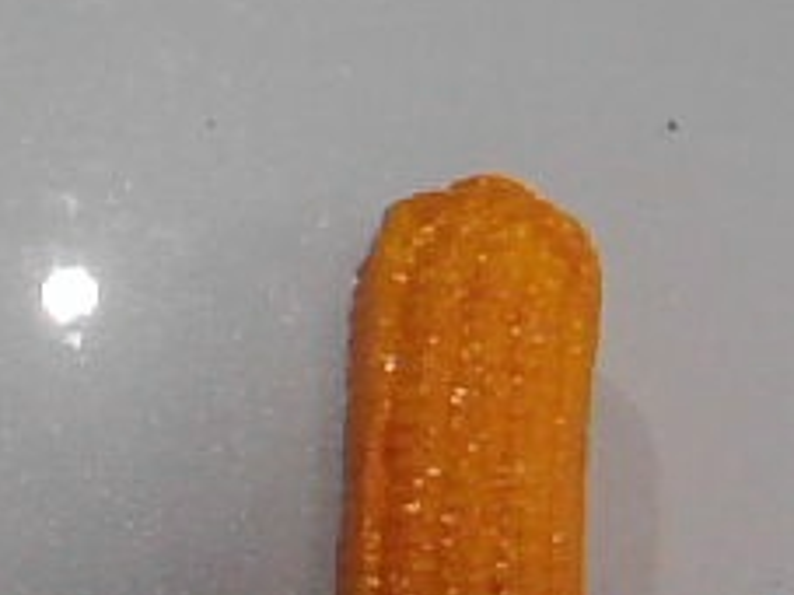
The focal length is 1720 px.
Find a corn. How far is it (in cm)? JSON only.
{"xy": [477, 285], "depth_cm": 29.7}
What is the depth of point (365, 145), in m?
0.37
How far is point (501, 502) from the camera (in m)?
0.28
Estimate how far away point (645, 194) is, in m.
0.36
